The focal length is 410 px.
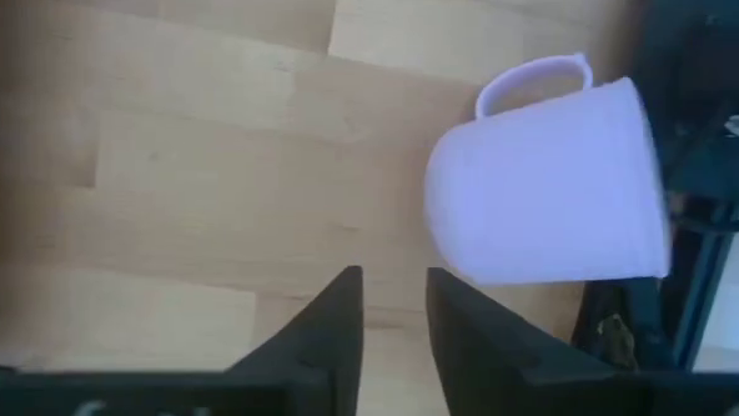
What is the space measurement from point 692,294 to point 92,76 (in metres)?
0.363

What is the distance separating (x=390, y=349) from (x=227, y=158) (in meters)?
0.150

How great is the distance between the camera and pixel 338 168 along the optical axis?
23.1 cm

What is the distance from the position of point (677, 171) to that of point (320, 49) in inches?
8.30

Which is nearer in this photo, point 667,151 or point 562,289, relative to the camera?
point 667,151

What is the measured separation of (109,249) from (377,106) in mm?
169

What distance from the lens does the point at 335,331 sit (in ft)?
0.220

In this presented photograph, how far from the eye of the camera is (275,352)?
0.196ft

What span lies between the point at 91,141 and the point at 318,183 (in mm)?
122

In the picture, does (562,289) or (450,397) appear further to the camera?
(562,289)

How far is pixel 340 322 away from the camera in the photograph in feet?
0.232

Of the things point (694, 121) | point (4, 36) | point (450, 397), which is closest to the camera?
point (450, 397)

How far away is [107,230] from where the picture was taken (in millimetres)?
219

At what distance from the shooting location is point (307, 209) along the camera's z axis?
9.13 inches

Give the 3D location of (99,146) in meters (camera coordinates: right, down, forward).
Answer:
(-0.144, -0.033, 0.212)

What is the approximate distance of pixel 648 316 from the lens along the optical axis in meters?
0.230

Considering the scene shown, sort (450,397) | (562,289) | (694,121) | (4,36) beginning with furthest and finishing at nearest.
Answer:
(562,289), (694,121), (4,36), (450,397)

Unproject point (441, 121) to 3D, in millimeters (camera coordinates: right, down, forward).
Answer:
(41, -50, 235)

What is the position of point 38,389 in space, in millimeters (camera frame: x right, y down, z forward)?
(-28, 15, 33)

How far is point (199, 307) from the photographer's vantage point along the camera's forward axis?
231 millimetres

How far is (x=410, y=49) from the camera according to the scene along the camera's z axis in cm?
22.6

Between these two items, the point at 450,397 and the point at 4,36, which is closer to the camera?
the point at 450,397

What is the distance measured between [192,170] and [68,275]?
0.300 feet
